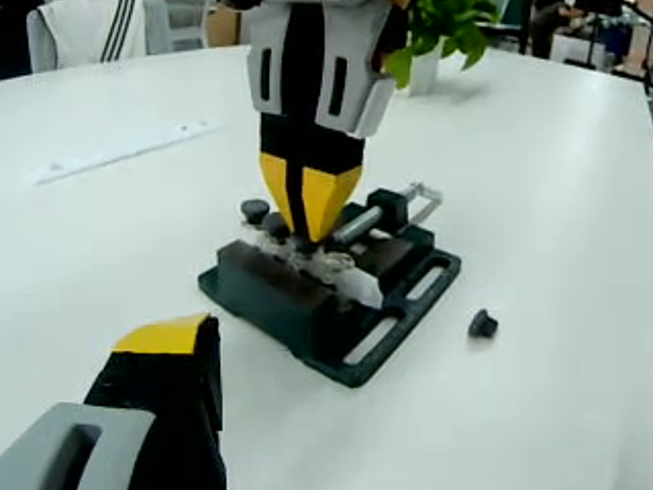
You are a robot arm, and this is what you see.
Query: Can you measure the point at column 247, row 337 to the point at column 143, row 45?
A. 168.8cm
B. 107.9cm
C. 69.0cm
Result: B.
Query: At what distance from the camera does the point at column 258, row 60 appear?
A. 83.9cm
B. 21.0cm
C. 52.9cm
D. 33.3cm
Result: B.
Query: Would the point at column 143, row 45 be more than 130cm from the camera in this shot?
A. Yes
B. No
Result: B.
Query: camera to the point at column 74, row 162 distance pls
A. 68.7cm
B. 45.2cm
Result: B.
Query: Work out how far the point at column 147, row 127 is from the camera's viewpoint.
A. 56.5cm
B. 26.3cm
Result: A.
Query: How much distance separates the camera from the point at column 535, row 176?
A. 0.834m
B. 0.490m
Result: B.
